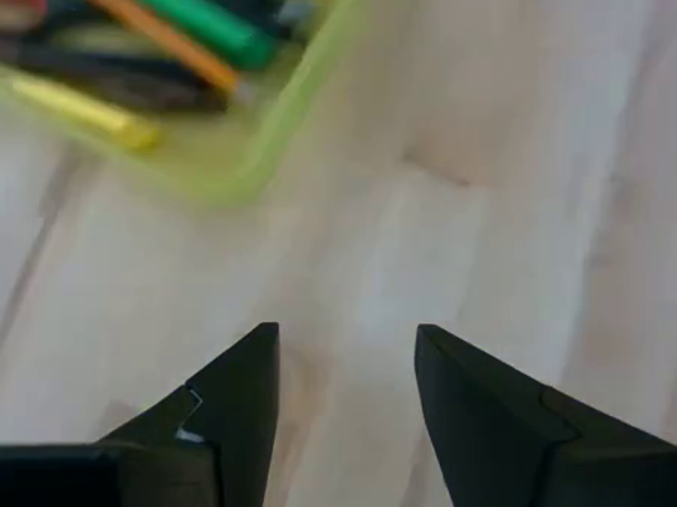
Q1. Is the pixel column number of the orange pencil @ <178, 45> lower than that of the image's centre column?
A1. yes

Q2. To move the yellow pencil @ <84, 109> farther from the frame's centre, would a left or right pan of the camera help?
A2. right

